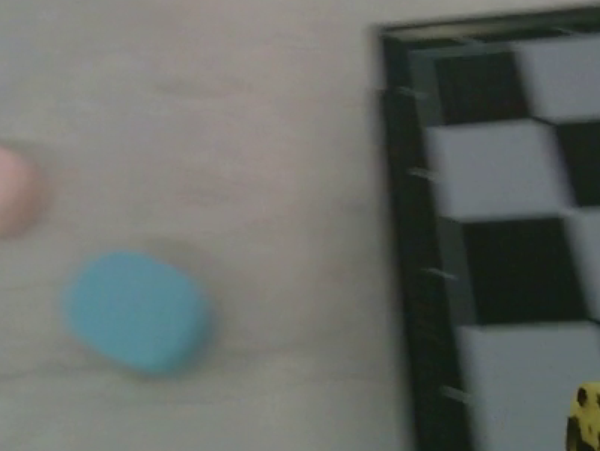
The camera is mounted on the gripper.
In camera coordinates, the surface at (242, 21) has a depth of 33.0 cm.
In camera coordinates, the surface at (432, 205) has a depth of 21.2 cm.
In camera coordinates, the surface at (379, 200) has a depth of 26.4 cm.
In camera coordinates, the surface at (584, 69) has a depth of 23.5 cm.
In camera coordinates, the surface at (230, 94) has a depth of 30.4 cm.
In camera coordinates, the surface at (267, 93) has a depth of 30.1 cm.
